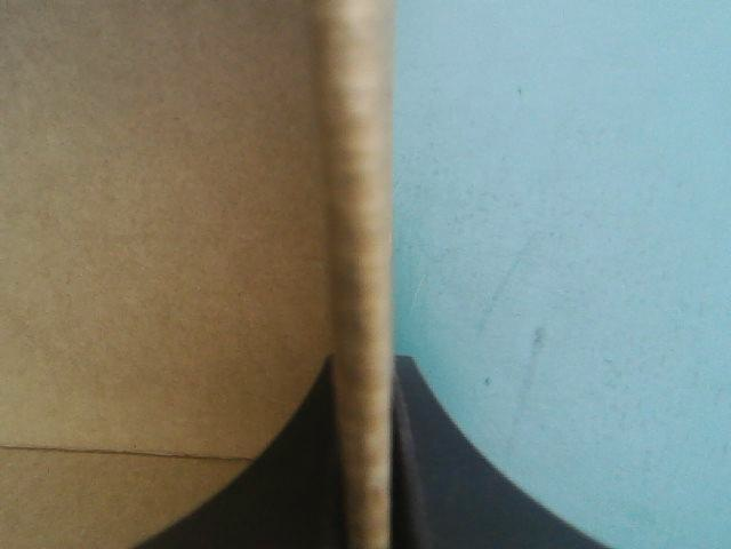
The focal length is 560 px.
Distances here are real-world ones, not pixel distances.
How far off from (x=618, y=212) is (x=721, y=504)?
0.165 meters

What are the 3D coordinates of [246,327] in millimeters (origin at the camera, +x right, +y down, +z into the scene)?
(-35, 23, 165)

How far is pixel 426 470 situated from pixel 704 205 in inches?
12.51

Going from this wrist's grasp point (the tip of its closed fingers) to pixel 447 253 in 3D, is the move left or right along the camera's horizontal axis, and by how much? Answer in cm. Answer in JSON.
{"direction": "right", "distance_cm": 4.7}

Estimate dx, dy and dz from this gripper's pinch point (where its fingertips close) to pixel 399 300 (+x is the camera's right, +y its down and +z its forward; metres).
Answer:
(0.019, -0.002, 0.204)

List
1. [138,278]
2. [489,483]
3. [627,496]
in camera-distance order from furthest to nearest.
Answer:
[627,496] > [138,278] > [489,483]

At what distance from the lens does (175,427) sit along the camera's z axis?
179mm

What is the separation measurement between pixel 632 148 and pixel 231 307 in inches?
10.71

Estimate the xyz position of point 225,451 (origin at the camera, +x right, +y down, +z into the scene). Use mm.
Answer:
(-44, 64, 180)

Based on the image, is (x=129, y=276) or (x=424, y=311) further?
(x=424, y=311)

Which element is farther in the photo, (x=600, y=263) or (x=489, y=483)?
(x=600, y=263)

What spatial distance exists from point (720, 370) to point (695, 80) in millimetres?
169

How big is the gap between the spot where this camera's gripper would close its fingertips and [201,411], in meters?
0.077

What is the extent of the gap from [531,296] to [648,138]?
117mm

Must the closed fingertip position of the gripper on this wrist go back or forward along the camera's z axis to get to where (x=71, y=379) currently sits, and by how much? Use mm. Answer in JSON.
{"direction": "forward", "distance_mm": 57}

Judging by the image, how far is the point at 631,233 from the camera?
1.075ft

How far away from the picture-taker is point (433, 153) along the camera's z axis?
0.341 metres

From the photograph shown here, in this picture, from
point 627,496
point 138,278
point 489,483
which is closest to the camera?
point 489,483

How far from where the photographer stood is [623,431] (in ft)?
1.017

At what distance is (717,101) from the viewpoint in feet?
1.108

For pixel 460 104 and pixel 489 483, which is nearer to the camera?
pixel 489 483

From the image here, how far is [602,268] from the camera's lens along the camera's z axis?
325 mm

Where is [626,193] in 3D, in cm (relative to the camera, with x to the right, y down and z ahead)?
(15.3, -3.2, 33.2)

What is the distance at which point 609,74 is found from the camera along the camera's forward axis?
0.344 m

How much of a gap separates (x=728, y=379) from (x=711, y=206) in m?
0.097

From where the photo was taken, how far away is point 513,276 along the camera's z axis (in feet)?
1.073

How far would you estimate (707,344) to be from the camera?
1.035 ft
